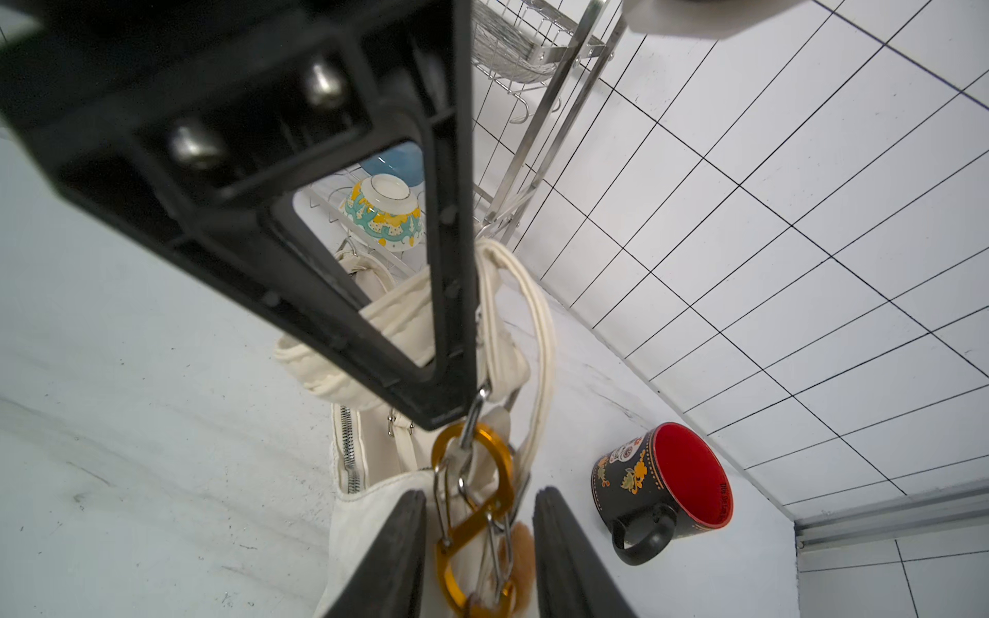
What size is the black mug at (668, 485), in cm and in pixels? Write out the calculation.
Physical span: about 14.6 cm
Edge pixels: (601, 516), (719, 463)
Span in pixels = sqrt((719 - 601)^2 + (516 - 463)^2) = 129 px
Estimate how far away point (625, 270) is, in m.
0.58
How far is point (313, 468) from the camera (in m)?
0.33
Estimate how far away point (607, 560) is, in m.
0.40
